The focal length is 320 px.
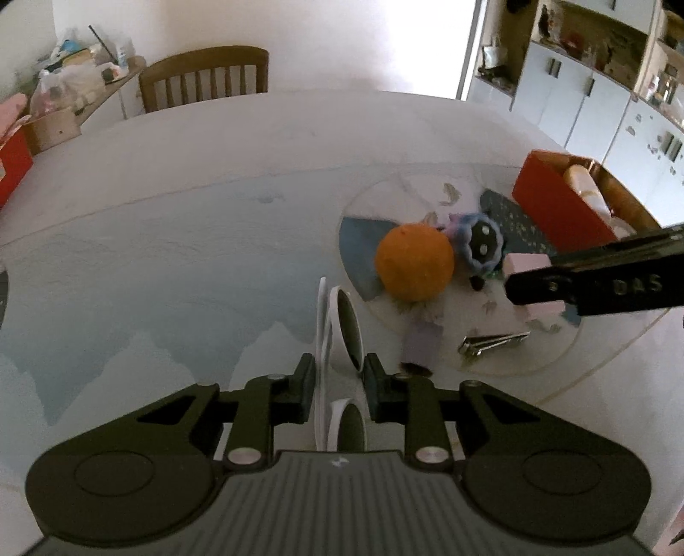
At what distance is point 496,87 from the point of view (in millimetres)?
2169

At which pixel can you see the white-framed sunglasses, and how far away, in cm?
(342, 325), 15.0 cm

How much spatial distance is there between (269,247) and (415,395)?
191 millimetres

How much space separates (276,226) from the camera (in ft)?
0.89

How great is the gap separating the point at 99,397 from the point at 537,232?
1.385ft

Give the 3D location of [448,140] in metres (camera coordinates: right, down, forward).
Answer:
(0.163, -0.215, 0.421)

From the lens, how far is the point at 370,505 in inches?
1.72

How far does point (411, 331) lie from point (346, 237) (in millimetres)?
105

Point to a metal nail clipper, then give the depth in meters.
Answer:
(492,342), 0.205 meters

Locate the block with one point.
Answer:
[528,264]

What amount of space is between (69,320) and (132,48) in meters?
1.10

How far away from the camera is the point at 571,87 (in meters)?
1.45

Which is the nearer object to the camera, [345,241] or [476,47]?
[345,241]

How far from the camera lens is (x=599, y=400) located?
0.18 m

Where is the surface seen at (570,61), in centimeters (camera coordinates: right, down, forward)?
(161.8, -155.7, 135.9)

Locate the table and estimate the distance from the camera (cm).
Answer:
(214, 193), 29.8 cm

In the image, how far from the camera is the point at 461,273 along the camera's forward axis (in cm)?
22.5

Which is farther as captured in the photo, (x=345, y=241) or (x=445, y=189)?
(x=445, y=189)

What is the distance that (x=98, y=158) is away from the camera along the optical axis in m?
0.35

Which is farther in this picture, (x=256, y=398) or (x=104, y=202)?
(x=104, y=202)

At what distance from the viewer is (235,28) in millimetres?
795
